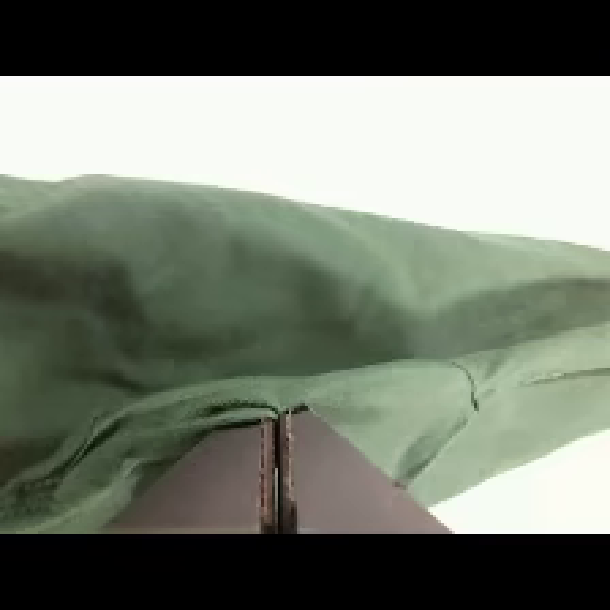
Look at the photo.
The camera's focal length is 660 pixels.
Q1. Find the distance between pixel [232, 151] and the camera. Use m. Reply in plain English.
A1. 0.226m.

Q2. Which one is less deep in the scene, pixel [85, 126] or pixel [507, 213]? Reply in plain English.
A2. It looks like pixel [85, 126] is nearer.

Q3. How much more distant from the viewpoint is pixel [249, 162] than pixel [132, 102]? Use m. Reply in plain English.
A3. I'd say 0.035m.

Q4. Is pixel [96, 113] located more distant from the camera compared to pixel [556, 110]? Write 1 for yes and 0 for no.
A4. 0

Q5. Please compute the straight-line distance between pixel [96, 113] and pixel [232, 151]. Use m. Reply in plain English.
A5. Somewhere around 0.051m.

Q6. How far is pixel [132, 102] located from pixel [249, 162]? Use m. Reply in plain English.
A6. About 0.049m.

